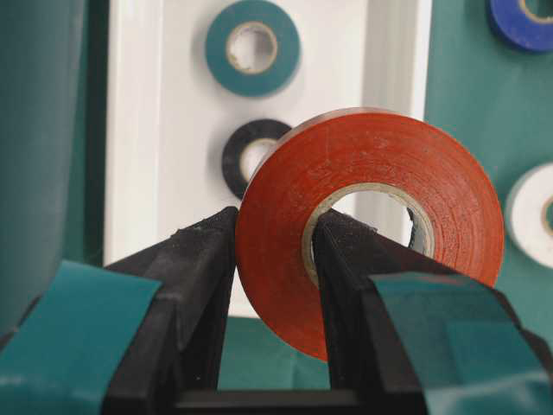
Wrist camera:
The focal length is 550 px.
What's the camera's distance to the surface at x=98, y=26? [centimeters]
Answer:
Estimated at 43.7 centimeters.
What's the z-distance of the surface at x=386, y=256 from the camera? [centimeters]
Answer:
Roughly 11.1 centimeters.
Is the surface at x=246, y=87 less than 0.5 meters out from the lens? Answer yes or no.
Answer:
yes
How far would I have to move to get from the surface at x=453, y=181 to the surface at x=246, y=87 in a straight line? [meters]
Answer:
Best guess: 0.292 meters.
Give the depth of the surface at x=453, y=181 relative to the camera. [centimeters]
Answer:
That's 13.9 centimeters.
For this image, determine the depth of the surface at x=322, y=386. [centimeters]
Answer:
43.7 centimeters from the camera.
